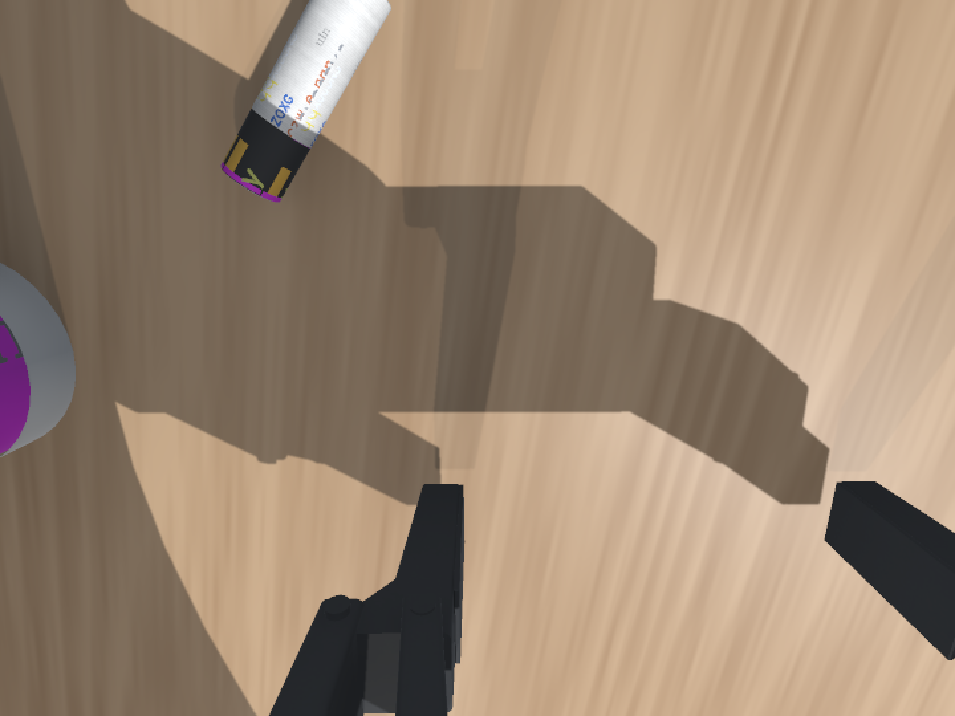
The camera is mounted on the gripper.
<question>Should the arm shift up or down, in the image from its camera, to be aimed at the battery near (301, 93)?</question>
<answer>up</answer>
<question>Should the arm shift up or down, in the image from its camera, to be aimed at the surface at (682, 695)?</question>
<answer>down</answer>
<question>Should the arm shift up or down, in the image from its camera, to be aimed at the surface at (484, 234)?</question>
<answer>up</answer>
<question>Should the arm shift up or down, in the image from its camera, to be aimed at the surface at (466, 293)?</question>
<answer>up</answer>
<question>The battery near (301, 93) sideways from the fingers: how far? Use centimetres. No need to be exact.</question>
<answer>left: 8 centimetres</answer>
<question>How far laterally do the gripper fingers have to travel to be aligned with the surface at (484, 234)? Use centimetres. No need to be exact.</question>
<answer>left: 4 centimetres</answer>
